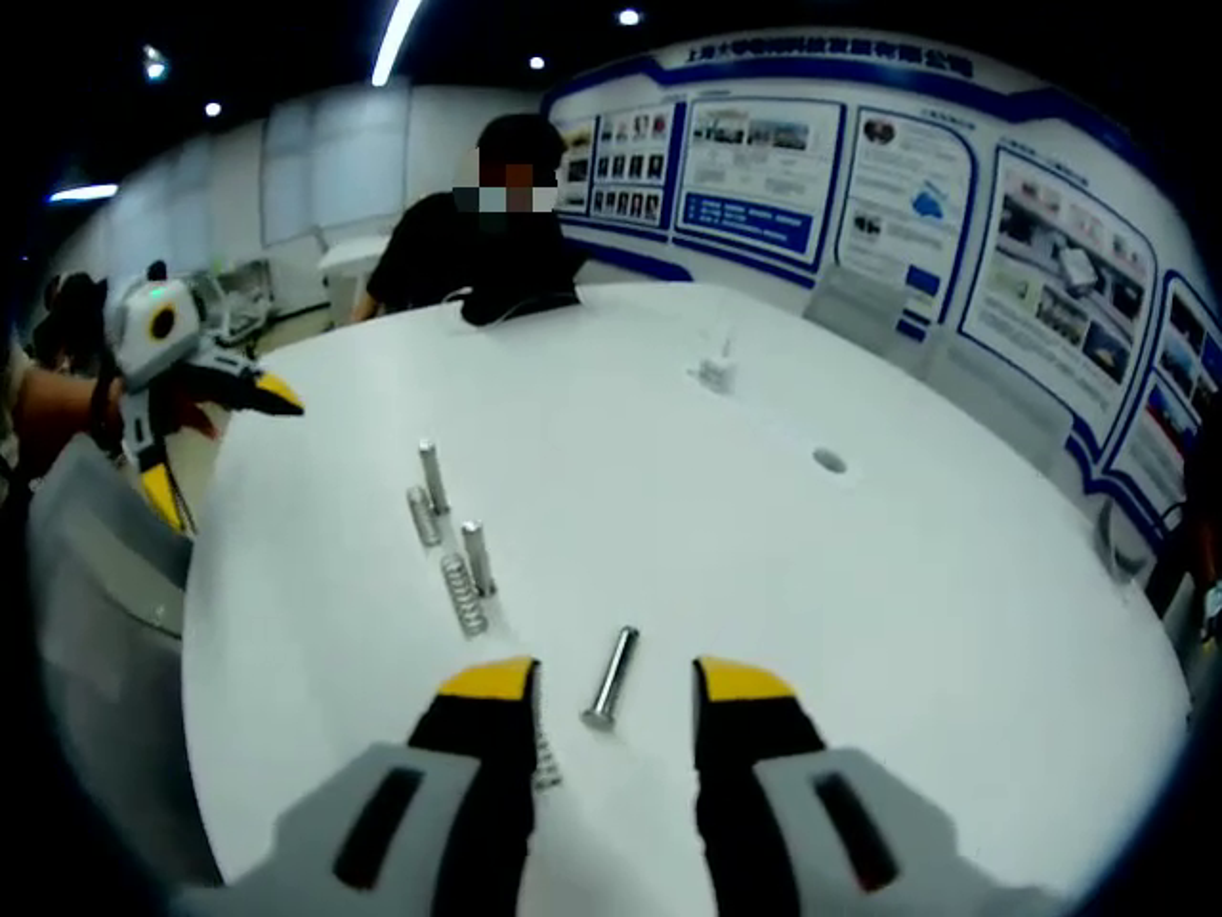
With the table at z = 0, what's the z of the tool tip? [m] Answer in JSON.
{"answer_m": 0.080}

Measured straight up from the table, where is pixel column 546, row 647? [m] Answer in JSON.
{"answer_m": 0.000}

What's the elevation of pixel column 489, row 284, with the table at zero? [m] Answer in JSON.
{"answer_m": 0.065}

